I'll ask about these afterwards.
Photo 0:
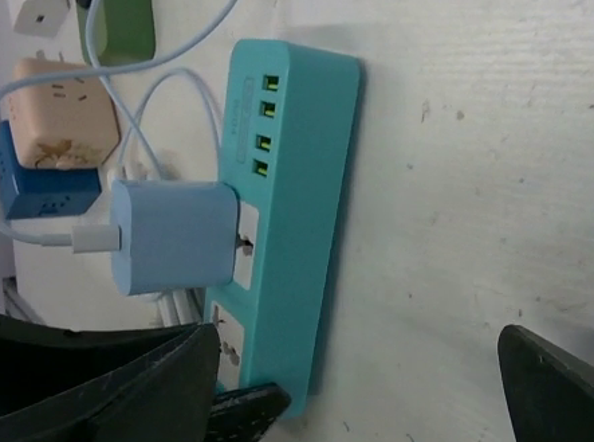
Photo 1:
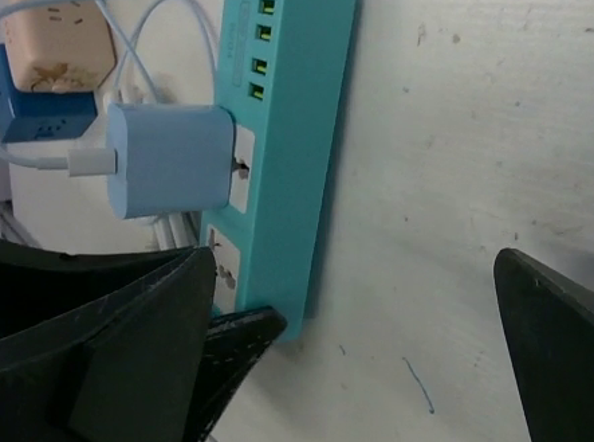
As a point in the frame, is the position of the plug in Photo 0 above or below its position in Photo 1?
below
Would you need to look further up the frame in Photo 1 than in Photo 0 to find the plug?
yes
